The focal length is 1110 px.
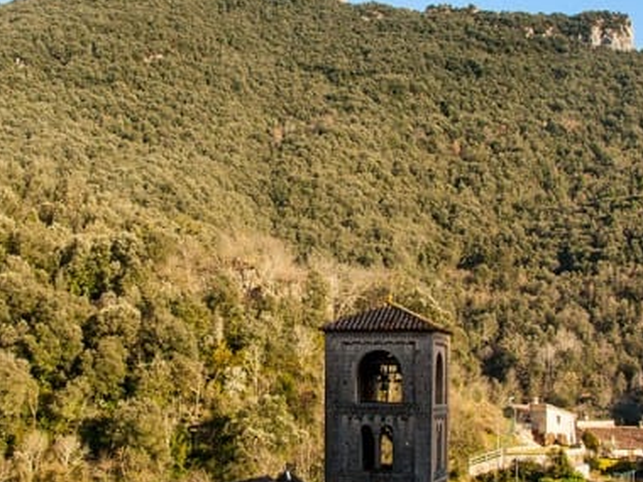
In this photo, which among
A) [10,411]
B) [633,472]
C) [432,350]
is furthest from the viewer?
[633,472]

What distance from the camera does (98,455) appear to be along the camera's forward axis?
4881cm

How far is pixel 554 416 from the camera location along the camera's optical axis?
77.1m

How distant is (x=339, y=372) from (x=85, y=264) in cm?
3074

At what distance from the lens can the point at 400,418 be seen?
1028 inches

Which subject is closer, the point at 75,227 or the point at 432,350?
the point at 432,350

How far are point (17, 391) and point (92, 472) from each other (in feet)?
15.6

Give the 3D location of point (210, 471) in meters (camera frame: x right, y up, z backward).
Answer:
(-5.03, -10.42, -50.09)

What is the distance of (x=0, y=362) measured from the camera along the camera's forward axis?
47.5m

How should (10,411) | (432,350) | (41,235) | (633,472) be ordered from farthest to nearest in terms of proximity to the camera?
(633,472), (41,235), (10,411), (432,350)

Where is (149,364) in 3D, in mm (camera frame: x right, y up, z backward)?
(-7976, -5735, -51189)

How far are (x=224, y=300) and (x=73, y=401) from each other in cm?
1061

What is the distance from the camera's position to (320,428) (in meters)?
54.8

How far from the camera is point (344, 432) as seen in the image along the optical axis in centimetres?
2625

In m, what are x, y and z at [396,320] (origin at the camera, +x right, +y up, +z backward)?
(1.79, -1.91, -26.82)

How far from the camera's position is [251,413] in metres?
50.7

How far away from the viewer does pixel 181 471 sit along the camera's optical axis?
50.1 meters

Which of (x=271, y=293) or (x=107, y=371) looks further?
(x=271, y=293)

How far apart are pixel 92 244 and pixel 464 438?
2295 centimetres

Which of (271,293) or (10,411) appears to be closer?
(10,411)

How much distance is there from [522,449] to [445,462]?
1546 inches

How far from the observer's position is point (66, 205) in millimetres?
61867

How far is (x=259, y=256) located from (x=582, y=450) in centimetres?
2379
